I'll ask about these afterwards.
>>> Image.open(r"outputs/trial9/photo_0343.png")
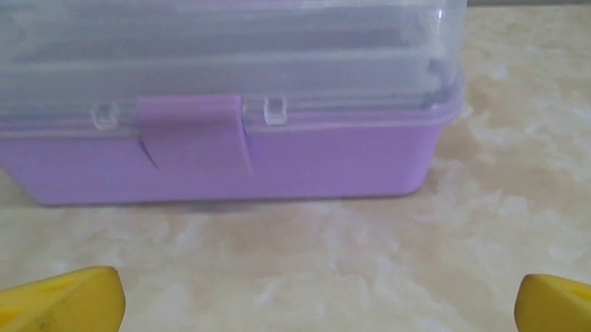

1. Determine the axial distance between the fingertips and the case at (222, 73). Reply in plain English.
The case at (222, 73): 4.2 inches.
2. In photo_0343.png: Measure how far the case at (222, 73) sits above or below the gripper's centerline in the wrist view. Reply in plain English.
Shift 0.9 inches up to line up.
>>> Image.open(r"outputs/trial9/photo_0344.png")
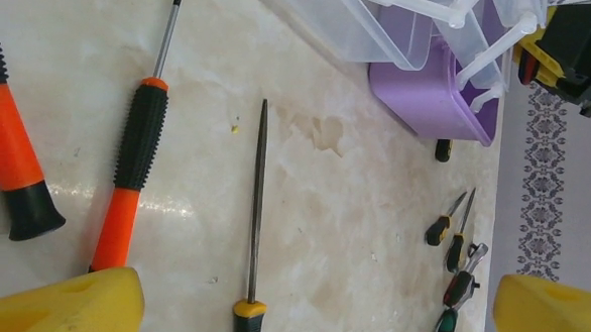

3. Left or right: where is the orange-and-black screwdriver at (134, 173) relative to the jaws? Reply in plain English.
Confirmed: left.
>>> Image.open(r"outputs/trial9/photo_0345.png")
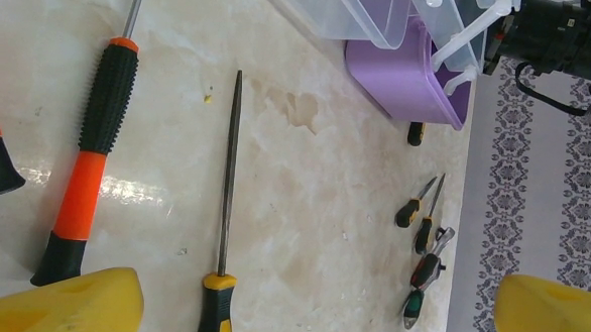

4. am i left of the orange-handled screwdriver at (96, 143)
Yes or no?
No
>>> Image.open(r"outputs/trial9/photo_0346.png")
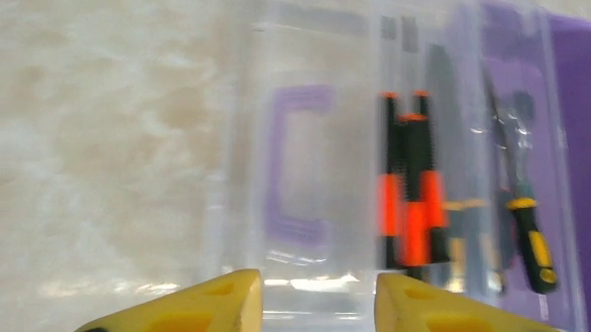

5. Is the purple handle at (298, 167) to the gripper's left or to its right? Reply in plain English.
That's left.
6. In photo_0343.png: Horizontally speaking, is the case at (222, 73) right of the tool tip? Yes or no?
No
